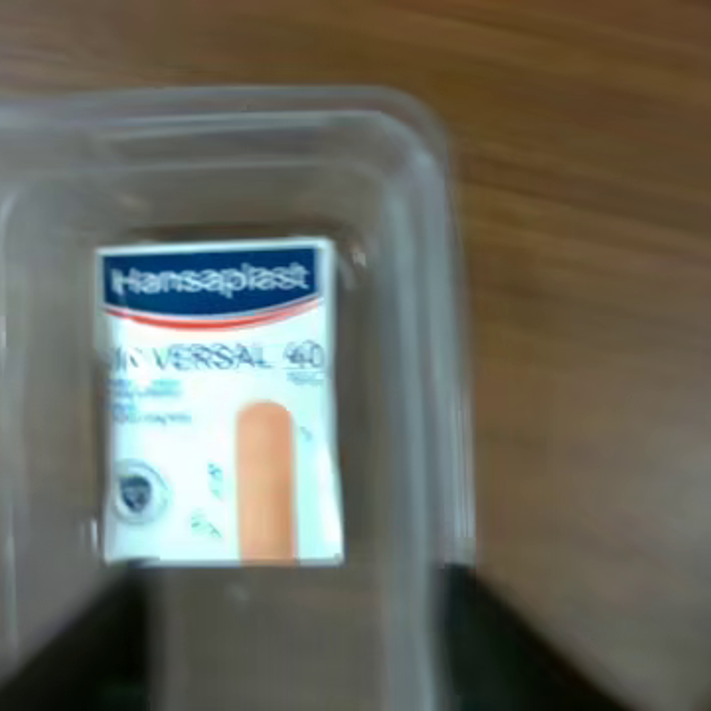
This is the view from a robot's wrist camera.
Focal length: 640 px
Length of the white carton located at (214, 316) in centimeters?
10.4 cm
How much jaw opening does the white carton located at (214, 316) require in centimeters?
7.3 cm
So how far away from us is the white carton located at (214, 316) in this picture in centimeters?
20.9 cm
